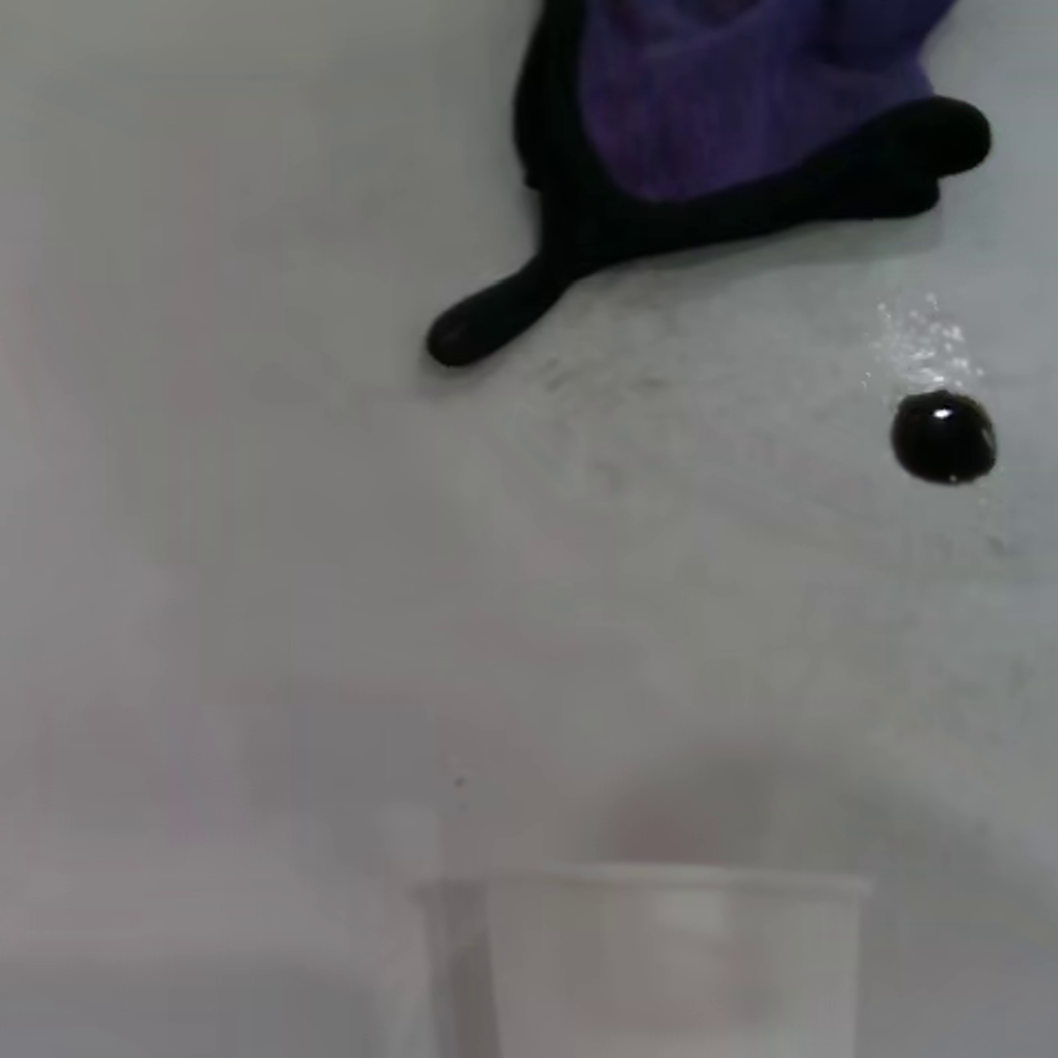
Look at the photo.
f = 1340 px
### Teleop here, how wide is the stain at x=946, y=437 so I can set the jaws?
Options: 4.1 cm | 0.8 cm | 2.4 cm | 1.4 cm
2.4 cm

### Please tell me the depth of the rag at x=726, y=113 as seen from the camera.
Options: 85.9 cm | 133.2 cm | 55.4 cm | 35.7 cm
35.7 cm

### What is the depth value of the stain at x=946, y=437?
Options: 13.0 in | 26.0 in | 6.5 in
13.0 in

